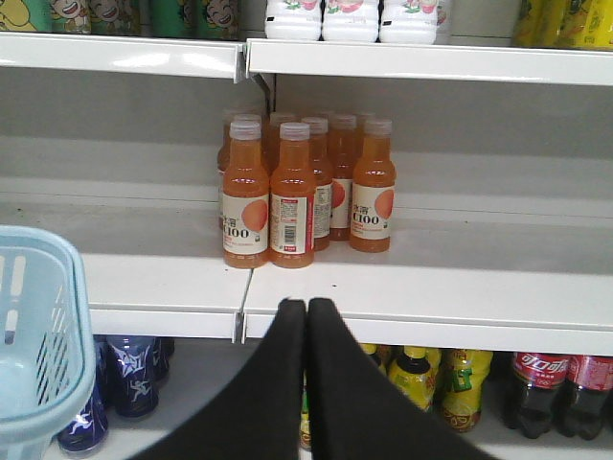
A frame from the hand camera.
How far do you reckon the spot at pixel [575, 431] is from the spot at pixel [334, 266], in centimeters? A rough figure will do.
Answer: 49 cm
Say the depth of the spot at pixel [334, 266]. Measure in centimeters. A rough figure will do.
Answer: 68 cm
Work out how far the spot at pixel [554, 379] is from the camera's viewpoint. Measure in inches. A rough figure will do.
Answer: 29 in
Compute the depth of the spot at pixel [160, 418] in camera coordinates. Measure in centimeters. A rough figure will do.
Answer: 79 cm
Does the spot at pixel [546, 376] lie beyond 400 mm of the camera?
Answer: yep
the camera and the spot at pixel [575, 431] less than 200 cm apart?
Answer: yep
